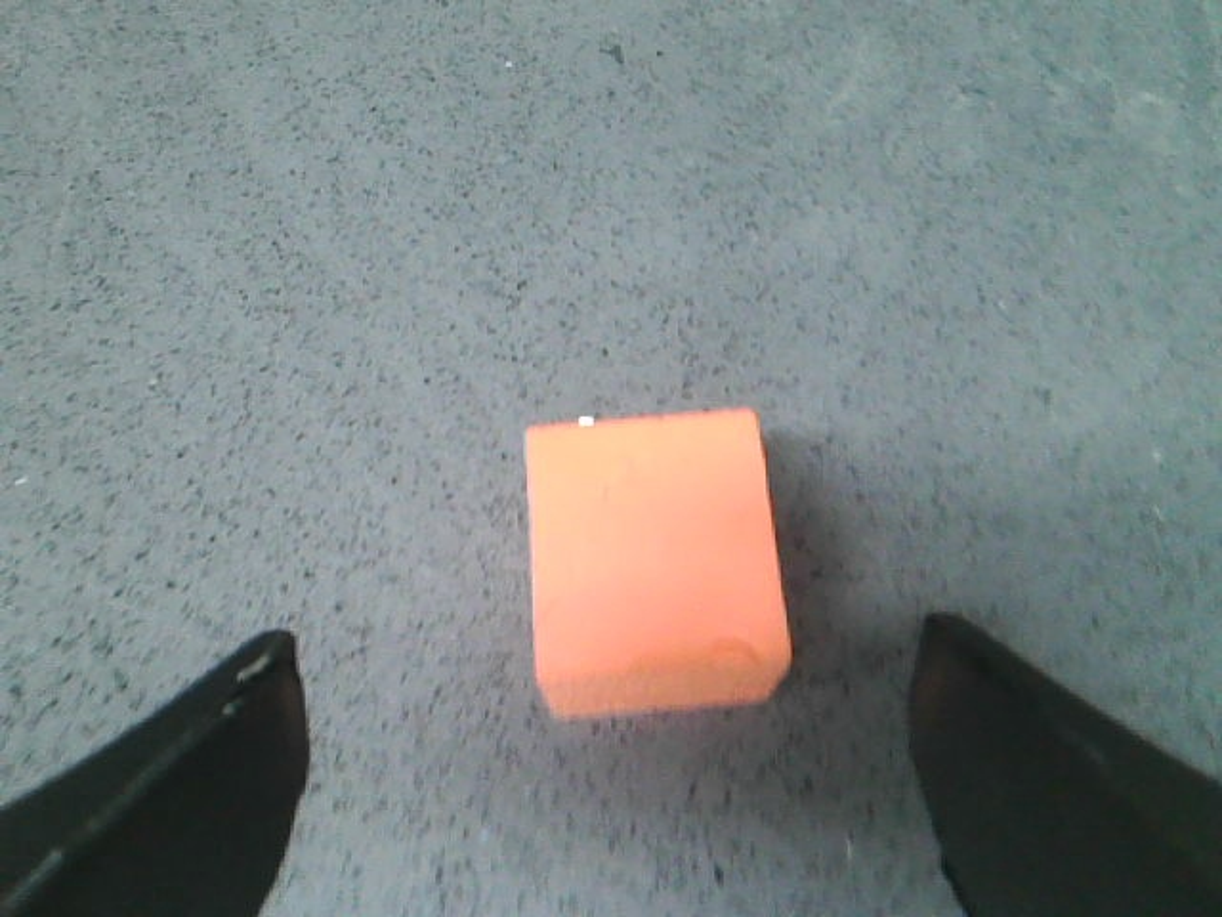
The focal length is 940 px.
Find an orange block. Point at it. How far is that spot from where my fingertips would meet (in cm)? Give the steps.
Where the fingertips would meet: pixel (628, 694), depth ≈ 11.7 cm
Orange block: pixel (655, 568), depth ≈ 22.2 cm
Forward = object depth − fingertip depth = 22.2 − 11.7 = 10.5 cm
Right of the fingertips ≈ 0.9 cm
Down from the fingertips ≈ -0.1 cm
Total distance = √(forward² + right² + down²) = √(10.5² + 0.9² + (-0.1)²) = 10.5 cm
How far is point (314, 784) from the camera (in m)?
0.26
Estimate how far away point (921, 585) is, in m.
0.28
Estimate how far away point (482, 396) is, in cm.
31.1
